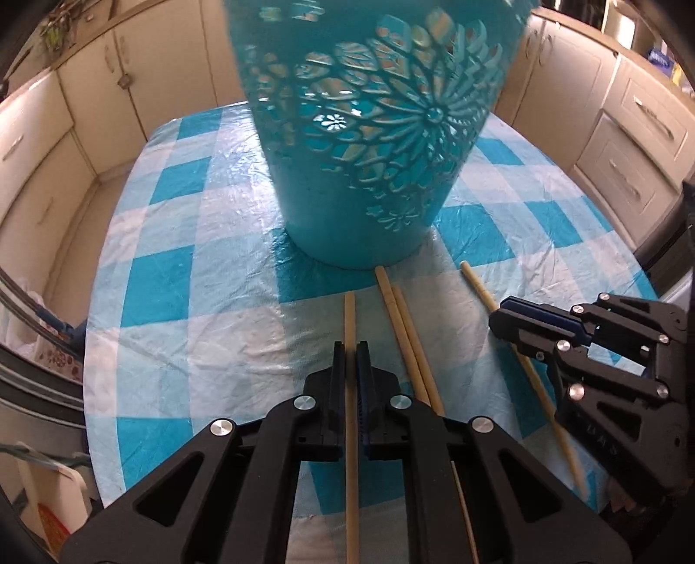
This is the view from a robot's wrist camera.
Point to the blue-and-white checked tablecloth.
(195, 303)

